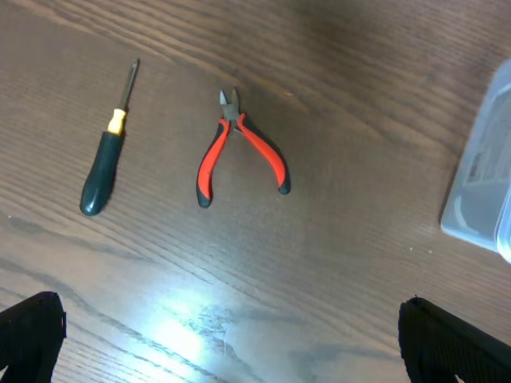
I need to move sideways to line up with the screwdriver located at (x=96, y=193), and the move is 12.0 centimeters left.
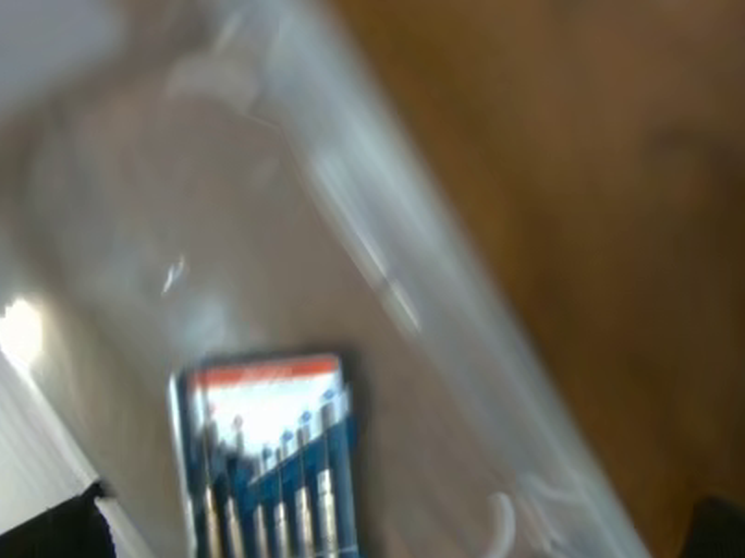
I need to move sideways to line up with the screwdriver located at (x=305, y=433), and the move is 4.0 centimeters left.
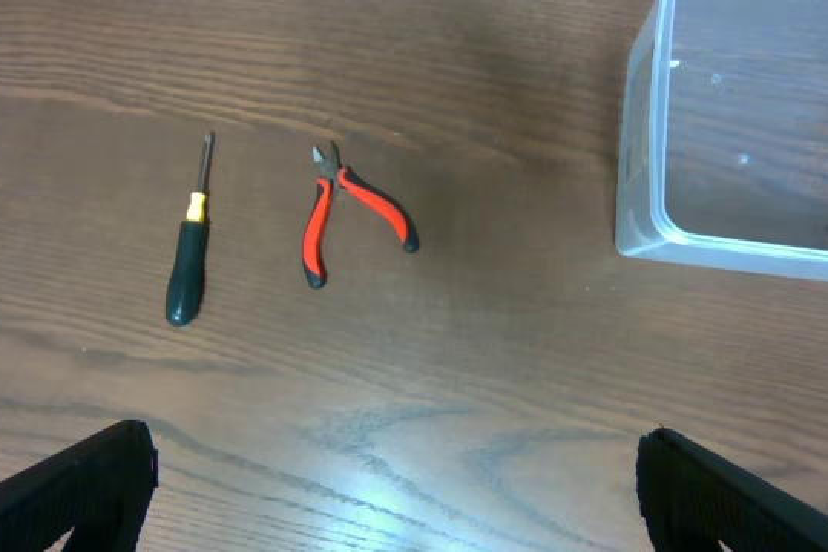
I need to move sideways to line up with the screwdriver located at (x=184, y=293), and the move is 15.3 centimeters left.
